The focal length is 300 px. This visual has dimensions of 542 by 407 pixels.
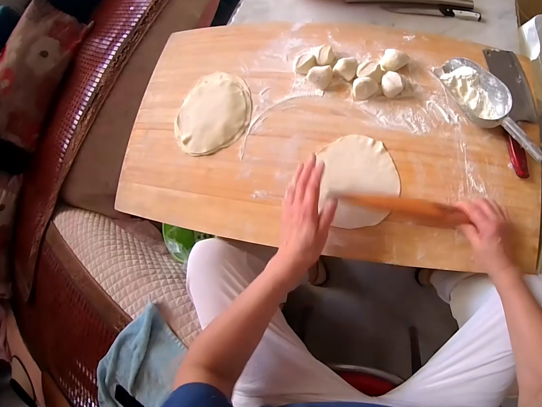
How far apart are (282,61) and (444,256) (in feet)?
1.68

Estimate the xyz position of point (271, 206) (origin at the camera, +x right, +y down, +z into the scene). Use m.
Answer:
(0.000, 0.005, 0.550)

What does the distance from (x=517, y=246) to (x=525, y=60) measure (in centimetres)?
43.5

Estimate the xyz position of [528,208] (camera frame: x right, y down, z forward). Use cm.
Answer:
(46.5, 1.4, 39.2)

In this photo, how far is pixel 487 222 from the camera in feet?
1.21

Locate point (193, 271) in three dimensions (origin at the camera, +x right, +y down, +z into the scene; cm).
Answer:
(-14.9, 12.3, 52.8)

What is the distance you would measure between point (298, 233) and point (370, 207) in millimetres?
116

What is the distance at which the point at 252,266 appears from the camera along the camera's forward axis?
22.47 inches

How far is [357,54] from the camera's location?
54.8cm

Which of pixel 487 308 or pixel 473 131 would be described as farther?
pixel 473 131

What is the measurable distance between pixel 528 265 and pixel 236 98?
2.222 feet

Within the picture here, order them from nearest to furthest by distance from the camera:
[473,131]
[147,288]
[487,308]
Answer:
[487,308], [473,131], [147,288]

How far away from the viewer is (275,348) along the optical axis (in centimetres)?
46.6

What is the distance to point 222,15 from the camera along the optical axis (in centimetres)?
104.2

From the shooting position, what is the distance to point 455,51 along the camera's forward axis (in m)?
0.48

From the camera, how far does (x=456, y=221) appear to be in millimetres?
403

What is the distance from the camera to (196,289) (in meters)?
0.52

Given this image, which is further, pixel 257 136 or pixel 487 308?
pixel 257 136

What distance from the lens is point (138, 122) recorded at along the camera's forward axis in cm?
70.2

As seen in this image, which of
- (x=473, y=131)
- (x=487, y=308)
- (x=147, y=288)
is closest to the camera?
(x=487, y=308)

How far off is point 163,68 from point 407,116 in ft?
2.04

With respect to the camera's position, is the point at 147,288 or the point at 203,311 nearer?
the point at 203,311

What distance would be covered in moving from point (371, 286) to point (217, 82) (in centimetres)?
73.8
